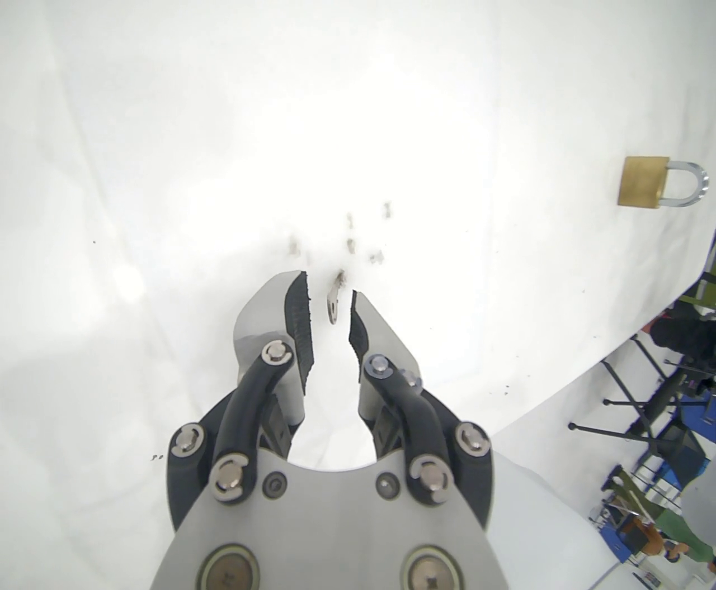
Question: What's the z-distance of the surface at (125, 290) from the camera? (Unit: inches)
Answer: 4.5 in.

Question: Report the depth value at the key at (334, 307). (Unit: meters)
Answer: 0.155 m.

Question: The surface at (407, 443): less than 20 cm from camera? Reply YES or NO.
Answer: YES.

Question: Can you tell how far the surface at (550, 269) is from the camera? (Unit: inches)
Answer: 9.1 in.

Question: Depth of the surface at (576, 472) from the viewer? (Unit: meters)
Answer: 2.527 m.

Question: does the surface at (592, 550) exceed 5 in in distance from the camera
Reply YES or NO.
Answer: YES.

